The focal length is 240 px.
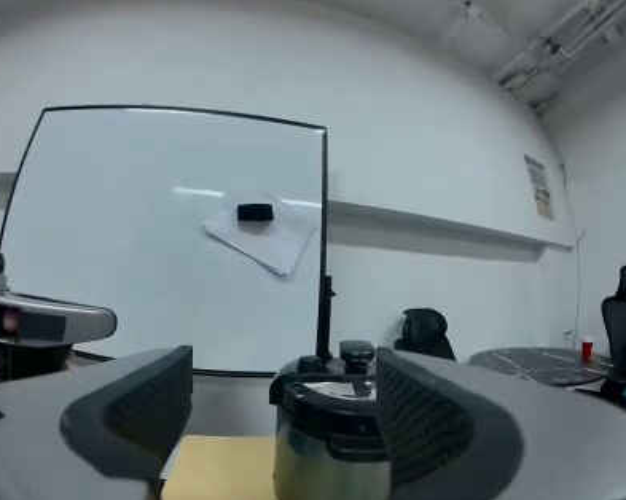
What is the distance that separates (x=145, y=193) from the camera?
62.9 cm

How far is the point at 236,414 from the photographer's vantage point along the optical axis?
869 mm

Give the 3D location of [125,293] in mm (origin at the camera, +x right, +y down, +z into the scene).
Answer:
(-543, 137, 577)

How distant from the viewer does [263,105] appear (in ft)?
3.16

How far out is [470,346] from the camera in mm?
1325

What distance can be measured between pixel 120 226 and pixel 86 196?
170 mm

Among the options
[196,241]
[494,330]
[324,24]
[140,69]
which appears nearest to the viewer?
[196,241]

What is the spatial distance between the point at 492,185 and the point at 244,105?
1581mm

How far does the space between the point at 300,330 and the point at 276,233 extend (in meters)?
0.31

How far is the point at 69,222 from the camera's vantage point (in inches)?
20.97

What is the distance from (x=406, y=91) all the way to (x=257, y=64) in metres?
0.91

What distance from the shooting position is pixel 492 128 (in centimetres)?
155.1

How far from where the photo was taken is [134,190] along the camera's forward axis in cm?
61.8

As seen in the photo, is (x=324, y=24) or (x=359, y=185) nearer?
(x=359, y=185)

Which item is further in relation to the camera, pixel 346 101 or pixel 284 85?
pixel 346 101

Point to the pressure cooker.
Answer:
(330, 460)

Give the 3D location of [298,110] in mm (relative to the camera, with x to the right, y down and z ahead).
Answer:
(-55, -647, 1016)

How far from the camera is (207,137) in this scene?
717mm
